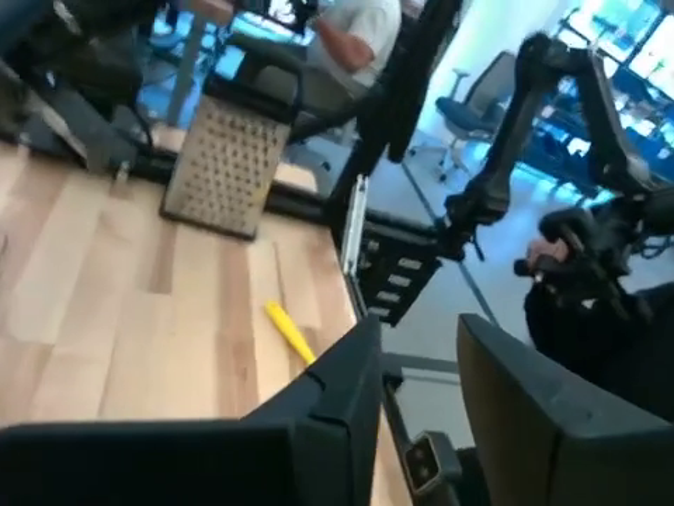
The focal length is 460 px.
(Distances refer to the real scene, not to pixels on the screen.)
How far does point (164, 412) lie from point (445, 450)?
25.5cm

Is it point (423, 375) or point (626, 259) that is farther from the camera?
point (423, 375)

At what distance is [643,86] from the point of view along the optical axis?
4.44 m

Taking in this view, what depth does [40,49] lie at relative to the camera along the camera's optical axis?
297 mm

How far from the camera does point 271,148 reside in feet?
1.89

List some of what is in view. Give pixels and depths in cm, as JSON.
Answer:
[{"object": "table", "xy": [197, 309], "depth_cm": 50.7}]

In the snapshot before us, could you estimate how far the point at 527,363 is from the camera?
0.07 meters

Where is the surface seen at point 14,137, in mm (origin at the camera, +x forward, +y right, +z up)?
(591, -390, 141)

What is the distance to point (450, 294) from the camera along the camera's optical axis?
2.47 meters

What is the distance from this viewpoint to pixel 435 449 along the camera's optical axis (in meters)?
0.42

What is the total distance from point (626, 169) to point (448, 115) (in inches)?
129.83

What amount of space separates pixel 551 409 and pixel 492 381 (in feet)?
0.06

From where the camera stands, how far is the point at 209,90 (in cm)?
52.9

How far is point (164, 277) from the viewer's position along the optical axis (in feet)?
1.72

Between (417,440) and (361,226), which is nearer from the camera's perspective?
(417,440)

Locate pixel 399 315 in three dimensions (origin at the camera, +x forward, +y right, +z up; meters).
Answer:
(0.897, 0.126, -0.124)

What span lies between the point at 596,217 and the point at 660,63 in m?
5.21

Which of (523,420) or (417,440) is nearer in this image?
(523,420)
